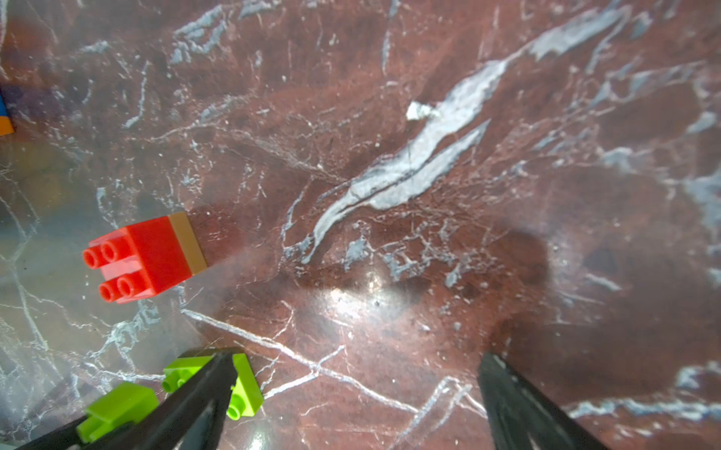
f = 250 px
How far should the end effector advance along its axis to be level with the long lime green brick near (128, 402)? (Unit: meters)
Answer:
0.015m ahead.
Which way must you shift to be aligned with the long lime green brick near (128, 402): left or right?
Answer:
That's left.
